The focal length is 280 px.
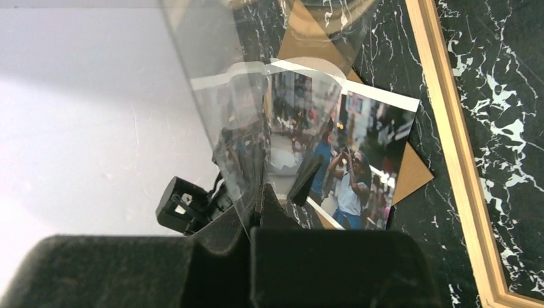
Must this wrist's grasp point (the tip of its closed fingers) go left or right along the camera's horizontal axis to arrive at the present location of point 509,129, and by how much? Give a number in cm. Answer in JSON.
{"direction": "right", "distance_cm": 24.3}

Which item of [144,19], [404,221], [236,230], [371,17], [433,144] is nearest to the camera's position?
[236,230]

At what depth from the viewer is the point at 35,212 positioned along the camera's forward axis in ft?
2.032

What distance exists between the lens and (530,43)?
246 millimetres

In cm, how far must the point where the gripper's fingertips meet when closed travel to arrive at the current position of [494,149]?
27.9

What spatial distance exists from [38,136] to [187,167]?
0.338 meters

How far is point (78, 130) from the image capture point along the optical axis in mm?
663

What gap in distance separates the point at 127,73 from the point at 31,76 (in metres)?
0.201

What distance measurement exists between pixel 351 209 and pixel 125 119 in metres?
0.590

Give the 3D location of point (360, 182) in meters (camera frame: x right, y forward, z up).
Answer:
(0.151, 0.479, -0.044)

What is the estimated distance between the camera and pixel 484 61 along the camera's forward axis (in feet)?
0.916

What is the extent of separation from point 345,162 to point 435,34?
24.7 cm

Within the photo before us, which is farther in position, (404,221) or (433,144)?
(404,221)

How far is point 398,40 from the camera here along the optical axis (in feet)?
1.178

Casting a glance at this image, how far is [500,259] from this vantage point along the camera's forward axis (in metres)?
0.307

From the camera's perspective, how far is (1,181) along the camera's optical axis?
23.56 inches

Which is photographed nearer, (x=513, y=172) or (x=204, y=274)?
(x=204, y=274)

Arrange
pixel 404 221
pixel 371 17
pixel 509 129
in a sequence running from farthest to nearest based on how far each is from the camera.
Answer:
pixel 404 221, pixel 371 17, pixel 509 129

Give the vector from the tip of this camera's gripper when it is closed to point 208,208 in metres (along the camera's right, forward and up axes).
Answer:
(-0.087, 0.265, -0.060)

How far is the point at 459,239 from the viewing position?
0.344 meters

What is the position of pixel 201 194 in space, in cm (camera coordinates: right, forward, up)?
(-10.3, 40.7, -5.4)

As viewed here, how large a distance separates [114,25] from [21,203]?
1.575ft

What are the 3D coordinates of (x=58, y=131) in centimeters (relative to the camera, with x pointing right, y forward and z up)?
(-50.2, 64.6, 5.9)

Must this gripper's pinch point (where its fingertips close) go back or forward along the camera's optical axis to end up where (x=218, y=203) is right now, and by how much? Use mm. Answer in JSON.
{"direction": "forward", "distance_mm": 263}

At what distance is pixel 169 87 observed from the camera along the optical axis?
75.6 centimetres

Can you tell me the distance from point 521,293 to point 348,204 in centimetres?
26.6

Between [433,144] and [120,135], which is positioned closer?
[433,144]
